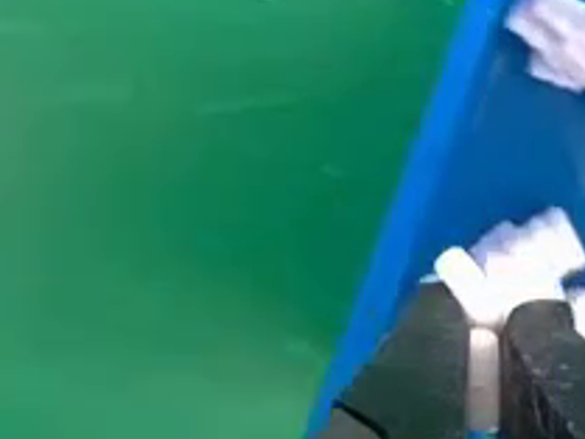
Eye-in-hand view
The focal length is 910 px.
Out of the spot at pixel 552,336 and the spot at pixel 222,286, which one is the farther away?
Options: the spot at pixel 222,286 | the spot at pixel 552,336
the spot at pixel 222,286

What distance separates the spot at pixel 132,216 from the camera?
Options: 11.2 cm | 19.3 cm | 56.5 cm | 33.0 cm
19.3 cm

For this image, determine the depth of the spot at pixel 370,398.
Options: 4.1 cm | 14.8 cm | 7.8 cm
7.8 cm

